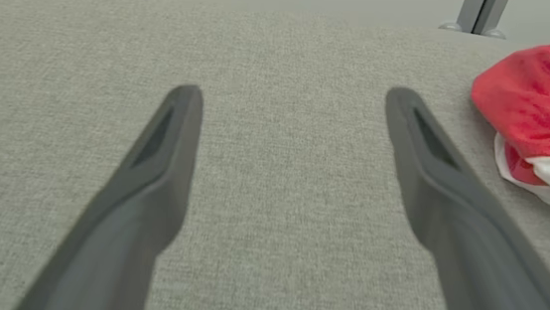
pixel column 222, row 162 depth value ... 260 millimeters.
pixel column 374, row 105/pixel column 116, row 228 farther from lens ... Pixel column 374, row 105.
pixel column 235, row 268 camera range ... 218 millimeters.
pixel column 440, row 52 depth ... 382 millimeters.
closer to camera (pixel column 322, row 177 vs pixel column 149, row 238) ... Pixel column 149, row 238.
